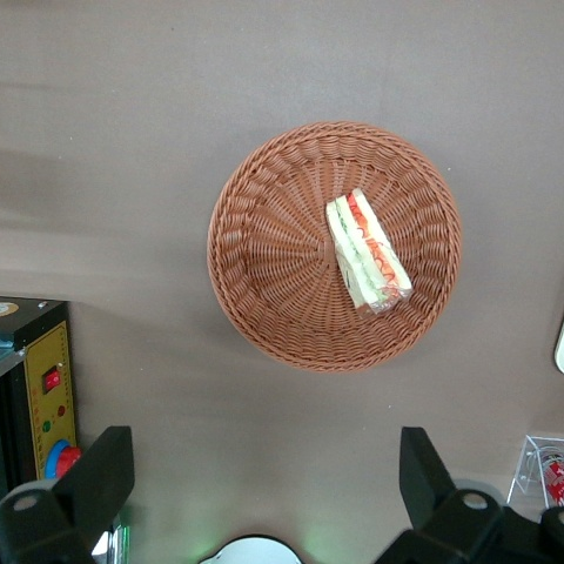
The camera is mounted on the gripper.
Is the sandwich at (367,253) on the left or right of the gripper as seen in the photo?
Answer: right
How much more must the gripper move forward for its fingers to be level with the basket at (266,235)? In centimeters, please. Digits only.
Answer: 41
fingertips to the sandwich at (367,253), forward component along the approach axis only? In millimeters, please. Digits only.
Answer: 334
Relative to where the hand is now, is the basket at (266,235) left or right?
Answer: left
